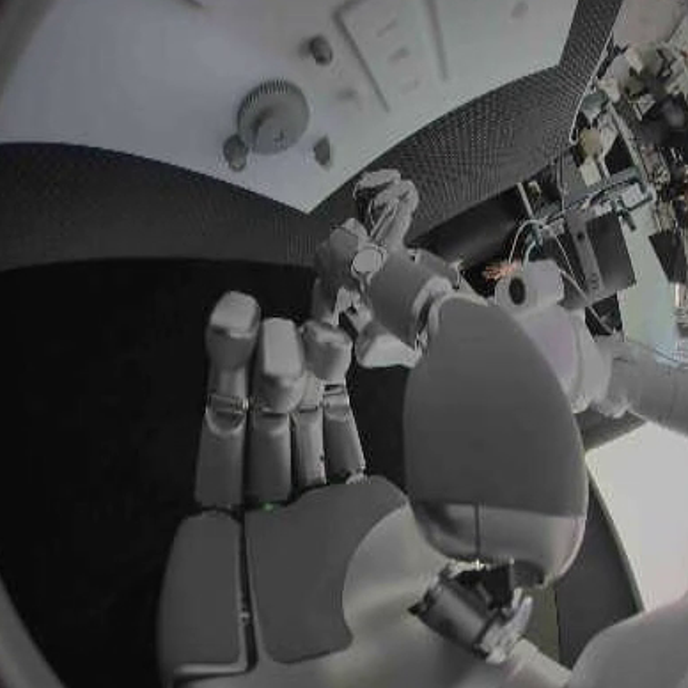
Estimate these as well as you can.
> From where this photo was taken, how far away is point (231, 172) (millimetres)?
Depth: 205 millimetres.
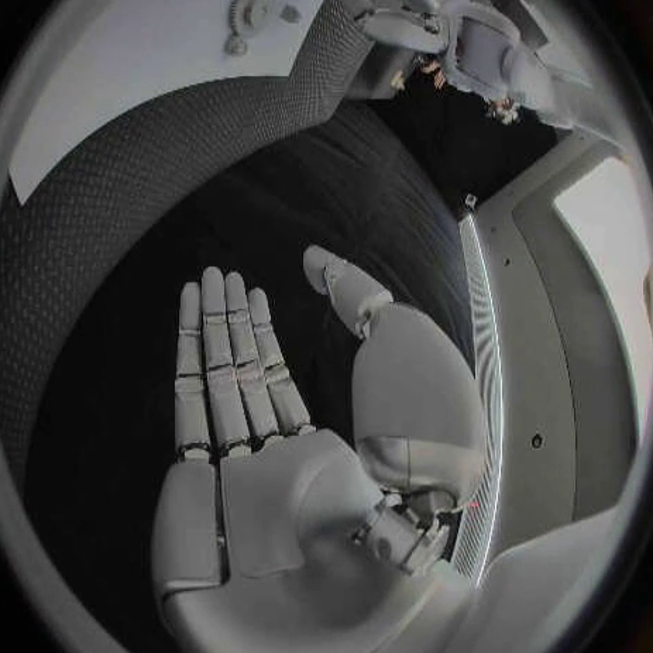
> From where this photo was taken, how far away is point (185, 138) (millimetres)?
Depth: 151 millimetres.
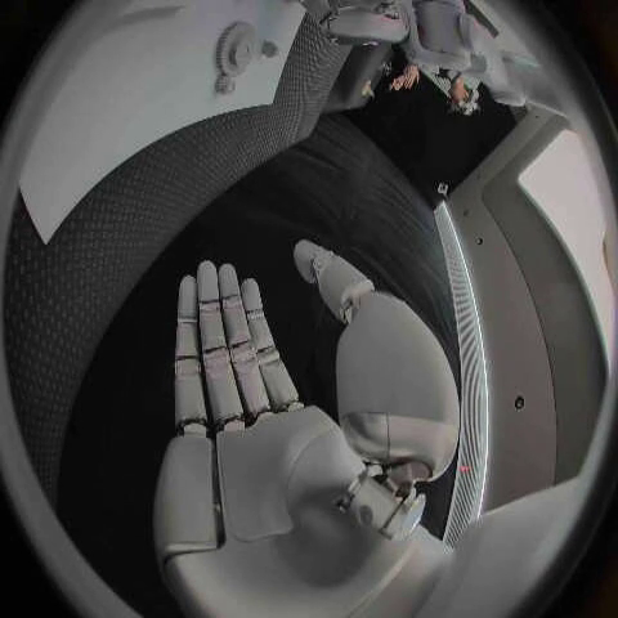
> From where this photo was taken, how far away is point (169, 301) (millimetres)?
Depth: 224 millimetres.
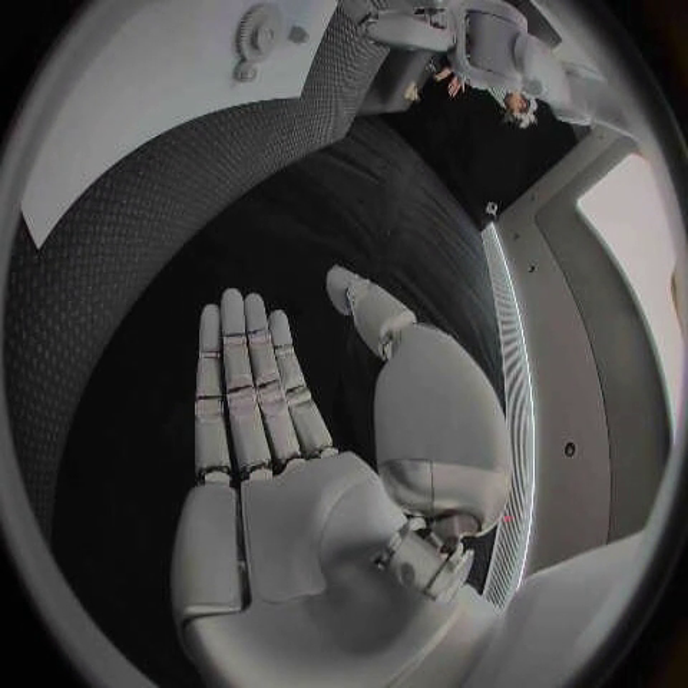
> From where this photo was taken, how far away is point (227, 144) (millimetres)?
Depth: 183 millimetres.
